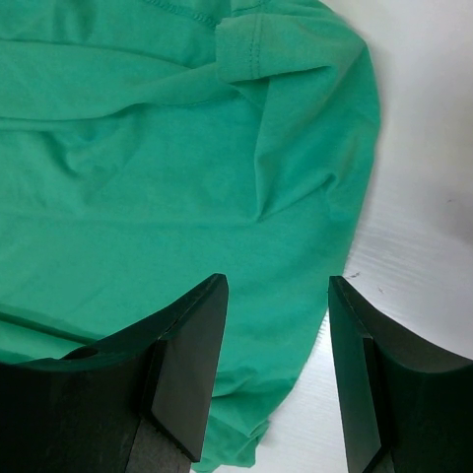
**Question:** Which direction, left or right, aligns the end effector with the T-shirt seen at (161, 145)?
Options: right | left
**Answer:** left

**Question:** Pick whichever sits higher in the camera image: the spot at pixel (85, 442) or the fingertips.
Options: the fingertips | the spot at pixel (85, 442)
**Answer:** the fingertips

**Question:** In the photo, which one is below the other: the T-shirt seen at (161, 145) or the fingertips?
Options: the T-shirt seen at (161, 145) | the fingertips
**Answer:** the fingertips

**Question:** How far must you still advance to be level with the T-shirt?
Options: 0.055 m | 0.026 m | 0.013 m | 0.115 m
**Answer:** 0.115 m

